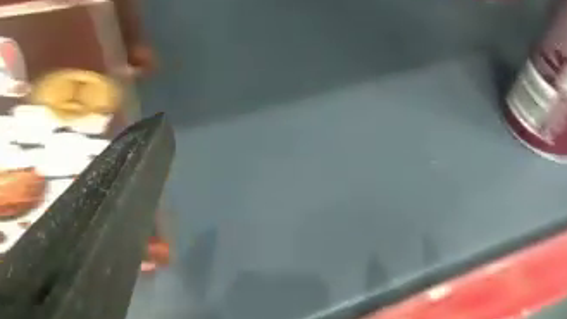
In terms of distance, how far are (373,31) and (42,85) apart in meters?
0.246

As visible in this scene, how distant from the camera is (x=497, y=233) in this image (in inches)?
11.01

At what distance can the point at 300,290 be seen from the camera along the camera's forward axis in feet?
0.849

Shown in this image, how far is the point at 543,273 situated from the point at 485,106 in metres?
0.106

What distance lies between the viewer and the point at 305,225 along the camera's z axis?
0.279m

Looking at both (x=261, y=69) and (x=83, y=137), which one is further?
(x=261, y=69)

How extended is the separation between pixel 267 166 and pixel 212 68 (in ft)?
0.254

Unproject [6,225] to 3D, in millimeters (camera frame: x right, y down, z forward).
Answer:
(-93, 22, 202)

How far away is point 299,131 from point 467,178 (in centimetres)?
9.6

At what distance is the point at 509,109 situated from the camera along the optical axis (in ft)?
1.043

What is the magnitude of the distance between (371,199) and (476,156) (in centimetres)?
7.0

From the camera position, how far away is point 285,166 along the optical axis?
29.9 centimetres

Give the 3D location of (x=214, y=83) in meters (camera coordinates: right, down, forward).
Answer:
(-0.039, -0.044, 0.331)

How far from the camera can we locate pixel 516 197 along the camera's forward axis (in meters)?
0.294

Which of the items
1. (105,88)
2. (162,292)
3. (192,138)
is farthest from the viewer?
(192,138)

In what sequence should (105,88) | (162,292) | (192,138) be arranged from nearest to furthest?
(105,88) → (162,292) → (192,138)

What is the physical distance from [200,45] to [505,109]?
187 millimetres

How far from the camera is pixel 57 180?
7.59 inches

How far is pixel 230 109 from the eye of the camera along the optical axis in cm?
32.0

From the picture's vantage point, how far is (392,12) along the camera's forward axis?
37.6 cm

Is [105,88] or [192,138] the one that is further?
[192,138]

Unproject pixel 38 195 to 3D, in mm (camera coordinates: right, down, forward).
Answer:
(-80, 12, 196)

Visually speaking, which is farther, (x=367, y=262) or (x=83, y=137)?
(x=367, y=262)
